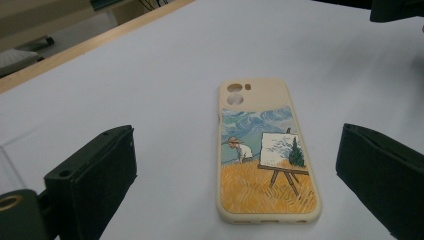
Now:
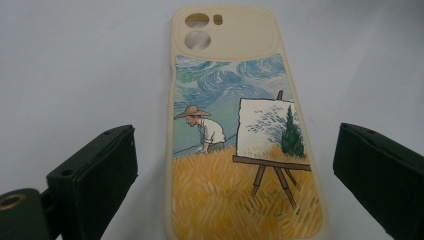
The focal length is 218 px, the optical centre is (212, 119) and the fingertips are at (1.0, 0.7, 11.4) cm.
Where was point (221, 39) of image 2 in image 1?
[250, 98]
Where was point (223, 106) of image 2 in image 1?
[251, 137]
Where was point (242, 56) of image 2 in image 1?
[263, 108]
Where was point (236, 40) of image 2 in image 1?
[260, 98]
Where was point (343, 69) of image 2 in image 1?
[337, 114]
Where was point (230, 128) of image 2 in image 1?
[255, 149]
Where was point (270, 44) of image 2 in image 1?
[282, 100]
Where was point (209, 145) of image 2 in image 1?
[243, 159]
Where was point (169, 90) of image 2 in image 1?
[218, 128]
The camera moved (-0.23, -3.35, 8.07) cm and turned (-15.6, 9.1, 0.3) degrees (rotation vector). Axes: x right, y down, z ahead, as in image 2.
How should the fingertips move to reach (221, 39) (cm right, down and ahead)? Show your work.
Match in image 1: (250, 98)
Lens distortion: small
Corrected for the turn = (250, 98) rotated by (15.6, -9.1, -0.3) degrees = (216, 35)
Disparity in x = 216 − 221 = -5 px, too small to triangulate
Depth by eye ≈ 15.8 cm
Right of the camera = (x − centre x) × depth ÷ focal length = (221 − 212) × 15.8 ÷ 218 = 0.7 cm
Down from the camera = (y − centre y) × depth ÷ focal length = (39 − 119) × 15.8 ÷ 218 = -5.8 cm
Offset = (right, down, depth) − fingertips = (0.7, -5.8, 15.8) − (1.0, 0.7, 11.4) = (-0.3, -6.5, 4.4) cm
Would the fingertips close on that exact spot? no
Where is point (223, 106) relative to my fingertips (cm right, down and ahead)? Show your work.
Match in image 1: (251, 137)
Lens distortion: small
Corrected for the turn = (251, 137) rotated by (15.6, -9.1, -0.3) degrees = (216, 77)
Disparity in y = 77 − 106 = -29 px
Pixels from centre = 77 − 119 = -42 px
Depth = (focal length × move down − pixels from centre × move ahead) ÷ disparity = (218 × (-3.35) − (-42) × 8.07) ÷ (-29) = (-730.3 − (-338.94)) ÷ (-29) = -391.36 ÷ (-29) = 13.5 cm
Right of the camera = (x − centre x) × depth ÷ focal length = (223 − 212) × 13.5 ÷ 218 = 0.7 cm
Down from the camera = (y − centre y) × depth ÷ focal length = (106 − 119) × 13.5 ÷ 218 = -0.8 cm
Offset = (right, down, depth) − fingertips = (0.7, -0.8, 13.5) − (1.0, 0.7, 11.4) = (-0.3, -1.5, 2.1) cm
Would the fingertips close on that exact spot? no
